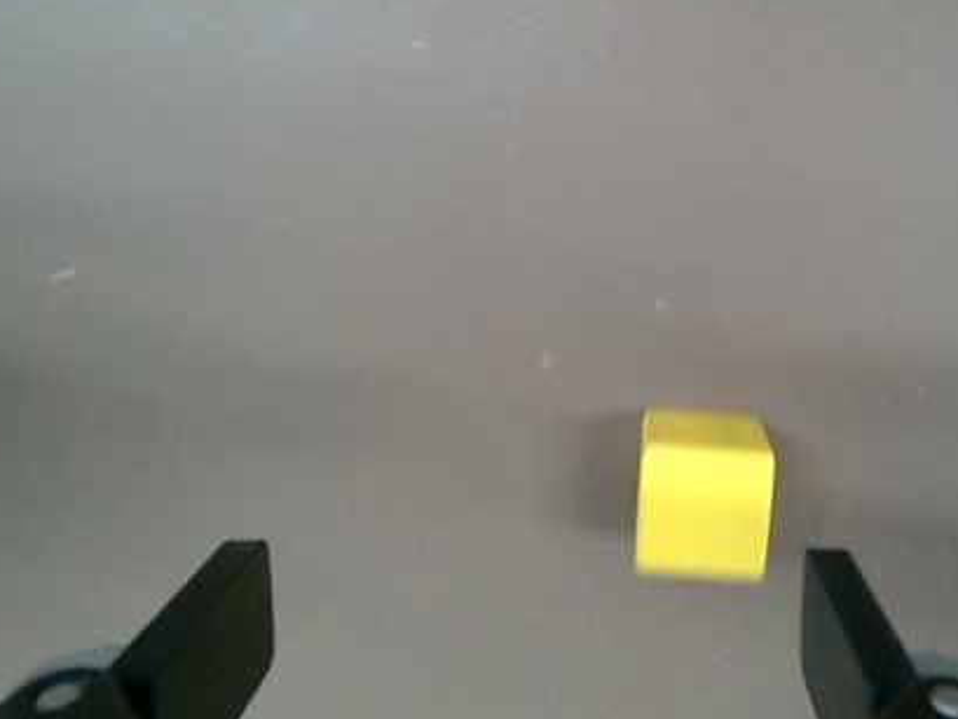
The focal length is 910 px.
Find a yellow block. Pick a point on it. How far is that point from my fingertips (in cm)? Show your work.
Where the fingertips would meet: pixel (545, 570), depth ≈ 16.4 cm
Yellow block: pixel (706, 460), depth ≈ 33.5 cm
Ahead = object depth - fingertip depth = 33.5 - 16.4 = 17.1 cm
Right of the fingertips ≈ 4.8 cm
Down from the fingertips ≈ 2.2 cm
Straight-line distance = sqrt(ahead^2 + right^2 + down^2) = sqrt(17.1^2 + 4.8^2 + 2.2^2) = 17.9 cm
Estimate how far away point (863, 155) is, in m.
0.370
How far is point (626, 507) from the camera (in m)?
0.395
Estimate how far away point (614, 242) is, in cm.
38.2
